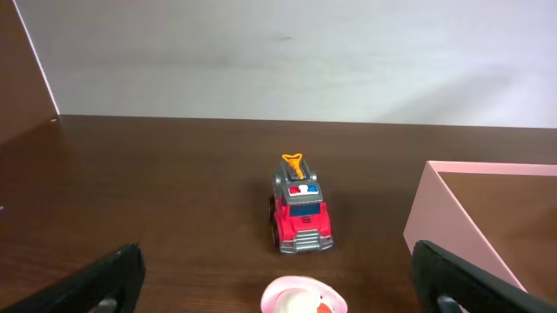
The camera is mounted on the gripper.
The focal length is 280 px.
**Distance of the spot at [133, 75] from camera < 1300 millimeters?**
yes

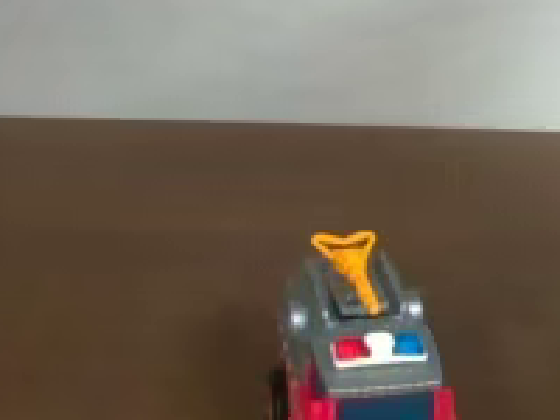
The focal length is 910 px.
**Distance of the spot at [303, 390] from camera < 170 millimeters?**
no

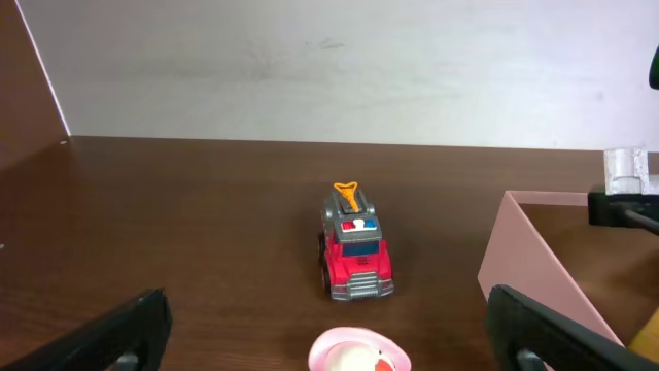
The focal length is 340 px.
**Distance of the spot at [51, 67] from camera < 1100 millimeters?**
yes

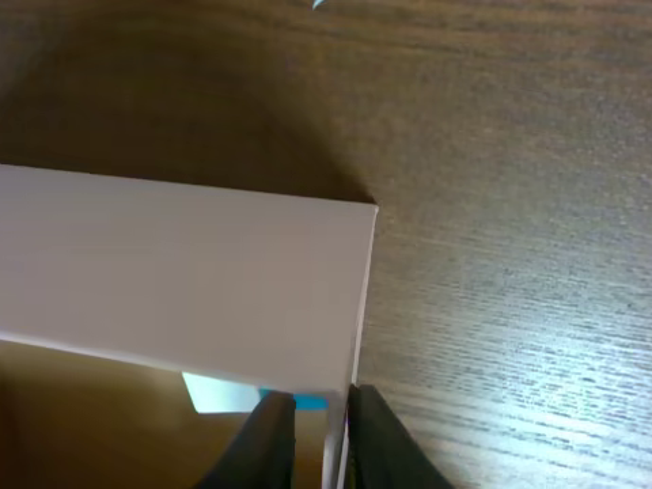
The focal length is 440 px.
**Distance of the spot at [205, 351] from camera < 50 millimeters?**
no

